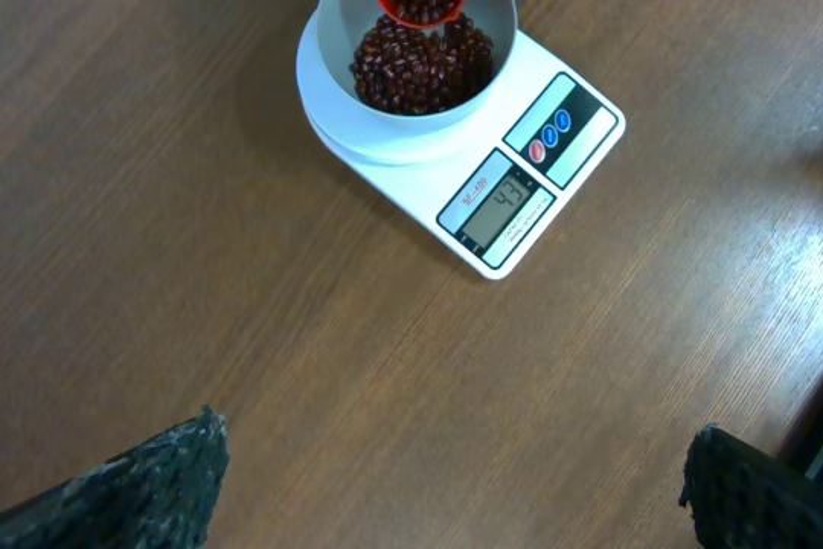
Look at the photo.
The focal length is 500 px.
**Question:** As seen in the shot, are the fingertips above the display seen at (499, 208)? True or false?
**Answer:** False.

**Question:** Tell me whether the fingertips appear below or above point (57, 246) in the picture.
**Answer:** In the picture, the fingertips are below point (57, 246).

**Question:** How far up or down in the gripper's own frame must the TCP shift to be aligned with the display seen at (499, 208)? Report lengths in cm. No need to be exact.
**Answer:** Shift 4 centimetres down.

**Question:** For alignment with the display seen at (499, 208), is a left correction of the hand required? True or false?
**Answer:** False

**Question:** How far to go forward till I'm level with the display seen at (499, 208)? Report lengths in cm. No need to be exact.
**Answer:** 26 centimetres along the approach axis.

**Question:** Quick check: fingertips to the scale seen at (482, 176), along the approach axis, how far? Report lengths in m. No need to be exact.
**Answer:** I'd say 0.27 metres.

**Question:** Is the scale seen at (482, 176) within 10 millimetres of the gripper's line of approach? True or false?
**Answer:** False

